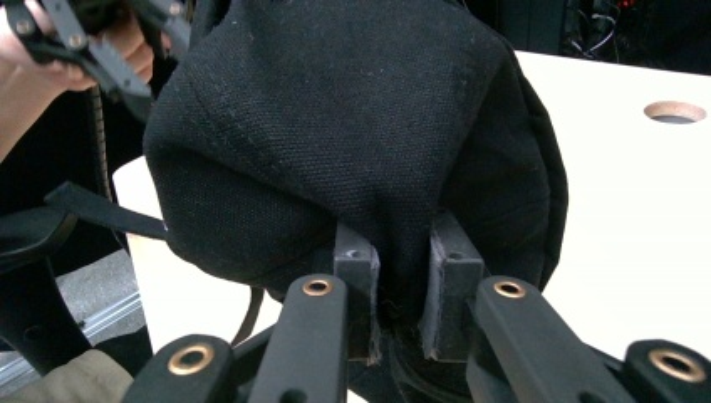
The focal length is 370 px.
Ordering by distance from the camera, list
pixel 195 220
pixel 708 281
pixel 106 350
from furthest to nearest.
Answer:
1. pixel 106 350
2. pixel 708 281
3. pixel 195 220

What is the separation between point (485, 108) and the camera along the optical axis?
96mm

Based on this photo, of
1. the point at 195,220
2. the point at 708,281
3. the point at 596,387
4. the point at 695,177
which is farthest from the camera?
the point at 695,177

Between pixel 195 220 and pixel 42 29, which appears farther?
pixel 42 29

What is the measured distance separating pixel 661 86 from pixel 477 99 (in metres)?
0.455

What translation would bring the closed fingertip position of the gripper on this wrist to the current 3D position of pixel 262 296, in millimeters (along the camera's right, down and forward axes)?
(-86, 73, 191)

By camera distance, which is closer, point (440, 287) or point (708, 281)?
point (440, 287)

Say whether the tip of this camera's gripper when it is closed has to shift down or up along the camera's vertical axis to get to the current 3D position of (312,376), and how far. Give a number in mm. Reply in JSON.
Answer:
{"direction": "down", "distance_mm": 17}

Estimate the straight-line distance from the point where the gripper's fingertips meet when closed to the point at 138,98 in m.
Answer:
0.145

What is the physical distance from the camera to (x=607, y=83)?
435 millimetres

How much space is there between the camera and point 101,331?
120.8 cm

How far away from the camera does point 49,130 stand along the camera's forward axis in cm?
101.3

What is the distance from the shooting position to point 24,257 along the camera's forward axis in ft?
1.285

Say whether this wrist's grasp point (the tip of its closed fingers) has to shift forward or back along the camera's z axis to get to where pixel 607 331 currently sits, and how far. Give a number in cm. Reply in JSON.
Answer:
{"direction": "forward", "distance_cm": 11.0}

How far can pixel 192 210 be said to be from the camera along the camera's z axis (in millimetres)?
96

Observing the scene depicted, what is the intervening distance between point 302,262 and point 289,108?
4.1 cm

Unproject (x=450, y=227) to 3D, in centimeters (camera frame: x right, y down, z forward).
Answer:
(2.3, 0.6, 8.7)

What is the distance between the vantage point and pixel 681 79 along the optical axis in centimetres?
40.3

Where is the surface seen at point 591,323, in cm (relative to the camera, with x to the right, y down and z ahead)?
(14.9, 7.7, 22.8)

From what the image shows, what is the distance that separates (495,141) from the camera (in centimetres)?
9.9

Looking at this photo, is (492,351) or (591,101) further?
(591,101)

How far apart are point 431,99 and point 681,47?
178.4 cm

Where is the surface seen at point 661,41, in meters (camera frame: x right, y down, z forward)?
(1.211, -0.632, 1.430)

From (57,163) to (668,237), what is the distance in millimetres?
1361

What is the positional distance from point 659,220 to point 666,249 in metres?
0.029

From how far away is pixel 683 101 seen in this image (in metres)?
0.372

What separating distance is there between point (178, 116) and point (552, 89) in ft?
1.581
